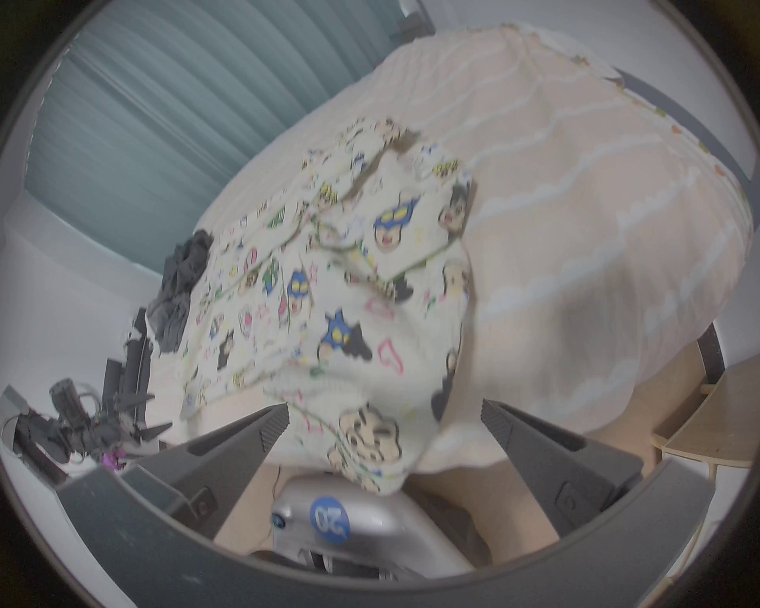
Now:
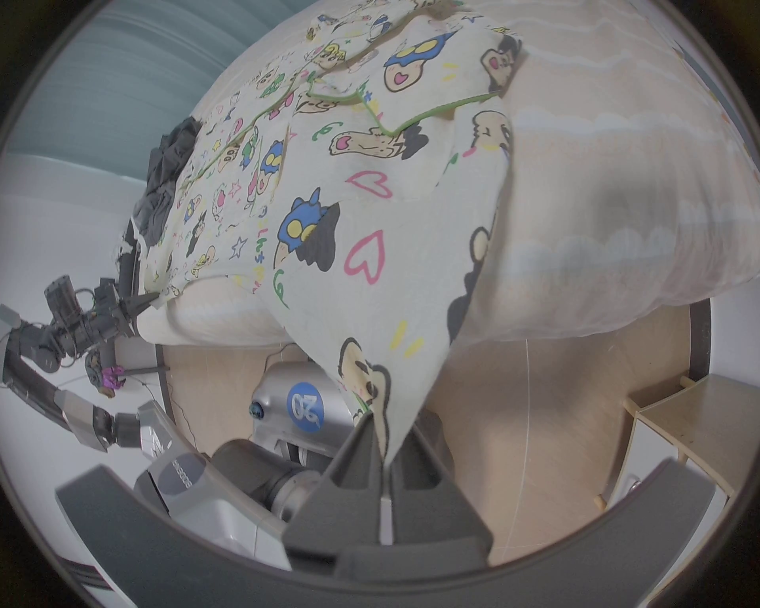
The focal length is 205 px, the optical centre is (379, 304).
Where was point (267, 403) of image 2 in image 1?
[288, 514]
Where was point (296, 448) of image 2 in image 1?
[320, 556]
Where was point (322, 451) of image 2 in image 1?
[349, 558]
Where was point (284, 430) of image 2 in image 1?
[307, 540]
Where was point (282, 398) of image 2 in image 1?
[304, 510]
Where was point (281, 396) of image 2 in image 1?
[303, 508]
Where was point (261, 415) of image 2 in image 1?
[282, 525]
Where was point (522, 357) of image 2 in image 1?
hidden
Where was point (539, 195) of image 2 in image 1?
[512, 370]
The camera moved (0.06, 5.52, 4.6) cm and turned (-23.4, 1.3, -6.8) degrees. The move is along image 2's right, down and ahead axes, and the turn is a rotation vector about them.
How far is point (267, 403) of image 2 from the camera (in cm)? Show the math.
Same point in image 1: (288, 514)
Lens distortion: too large to triangulate
Depth by eye ≈ 39.4 cm
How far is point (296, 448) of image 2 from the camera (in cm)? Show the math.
Same point in image 1: (320, 556)
Lens distortion: too large to triangulate
Depth by eye ≈ 42.1 cm
